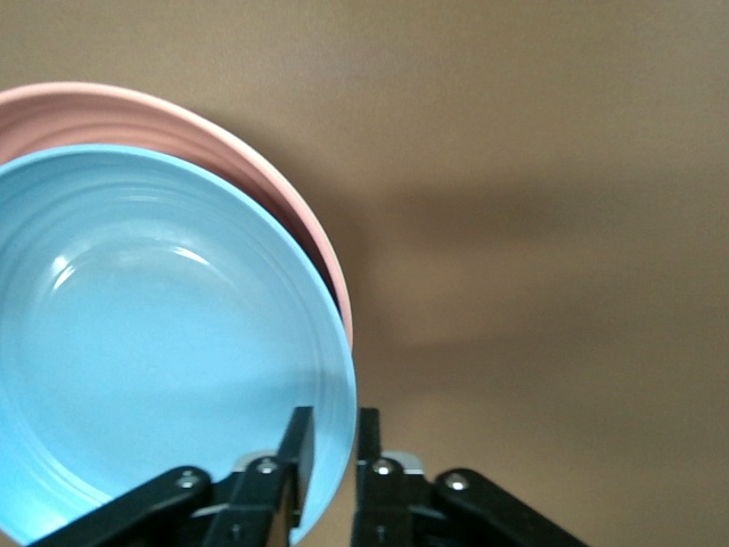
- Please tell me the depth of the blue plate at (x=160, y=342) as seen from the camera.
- About 174 millimeters.
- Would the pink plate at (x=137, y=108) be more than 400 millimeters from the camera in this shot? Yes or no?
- No.
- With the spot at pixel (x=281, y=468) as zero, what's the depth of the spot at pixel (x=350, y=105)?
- About 71 millimeters.
